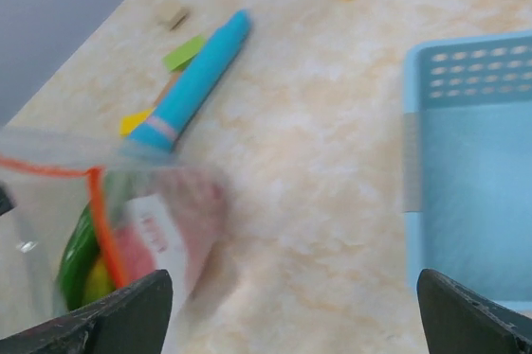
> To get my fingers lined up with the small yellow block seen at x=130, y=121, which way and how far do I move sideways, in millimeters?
left 195 millimeters
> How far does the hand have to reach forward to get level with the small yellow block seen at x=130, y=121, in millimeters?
roughly 307 millimeters
